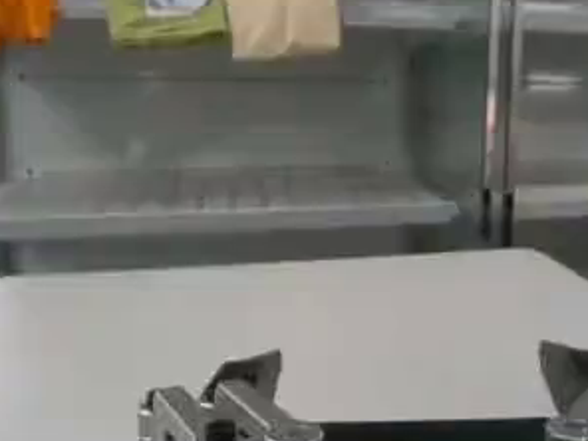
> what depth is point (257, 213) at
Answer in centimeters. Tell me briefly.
From where the picture was taken, point (257, 213) is about 121.3 cm away.
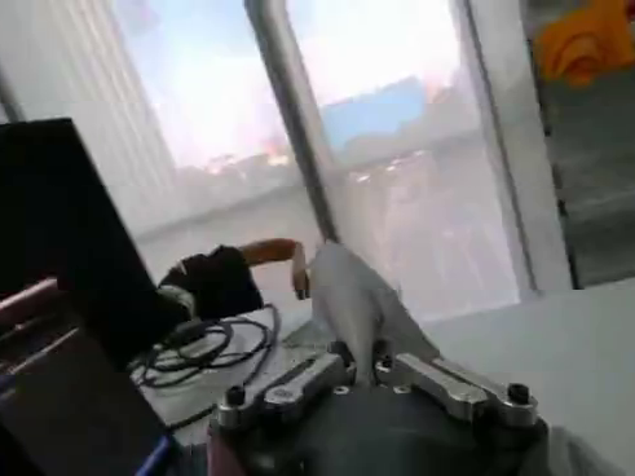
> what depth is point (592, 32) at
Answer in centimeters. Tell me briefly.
From where the picture was taken, point (592, 32) is about 89.0 cm away.
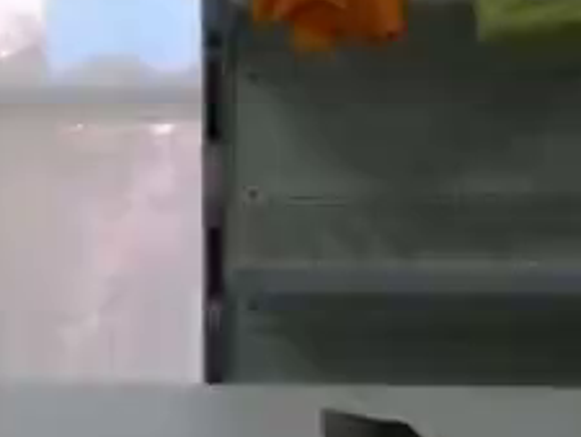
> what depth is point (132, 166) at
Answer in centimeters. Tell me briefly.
From where the picture was taken, point (132, 166) is about 170.3 cm away.
